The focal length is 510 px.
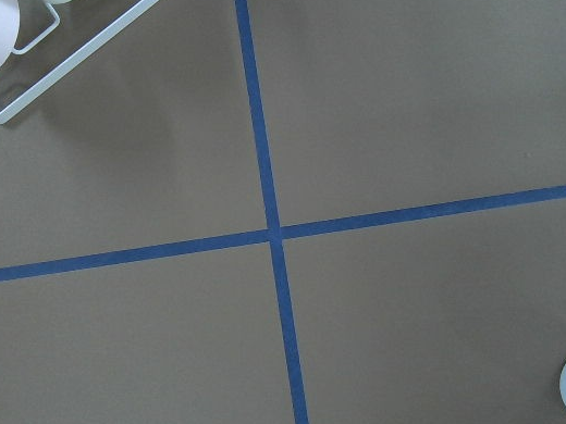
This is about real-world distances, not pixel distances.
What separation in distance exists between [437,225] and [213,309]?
18.5cm

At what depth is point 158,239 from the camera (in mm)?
398

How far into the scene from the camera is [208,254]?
396 mm

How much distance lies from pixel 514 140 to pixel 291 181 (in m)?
0.180

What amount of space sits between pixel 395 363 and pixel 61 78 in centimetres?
34.8

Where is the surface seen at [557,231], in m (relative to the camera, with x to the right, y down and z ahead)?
(0.214, 0.015, 0.394)

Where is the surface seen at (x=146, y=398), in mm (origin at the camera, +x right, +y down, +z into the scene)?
(-104, 142, 388)

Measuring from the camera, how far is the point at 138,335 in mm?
391

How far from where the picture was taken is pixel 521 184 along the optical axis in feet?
1.304

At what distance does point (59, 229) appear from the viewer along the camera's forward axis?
15.72 inches

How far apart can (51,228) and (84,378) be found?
119mm

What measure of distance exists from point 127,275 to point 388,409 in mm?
224

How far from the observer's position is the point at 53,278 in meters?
0.396

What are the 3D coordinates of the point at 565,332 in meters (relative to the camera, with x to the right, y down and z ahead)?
(0.216, 0.092, 0.388)

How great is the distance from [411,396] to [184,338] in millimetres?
178

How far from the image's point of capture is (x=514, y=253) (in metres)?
0.393

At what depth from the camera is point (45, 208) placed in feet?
1.315

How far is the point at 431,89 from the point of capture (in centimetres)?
40.5
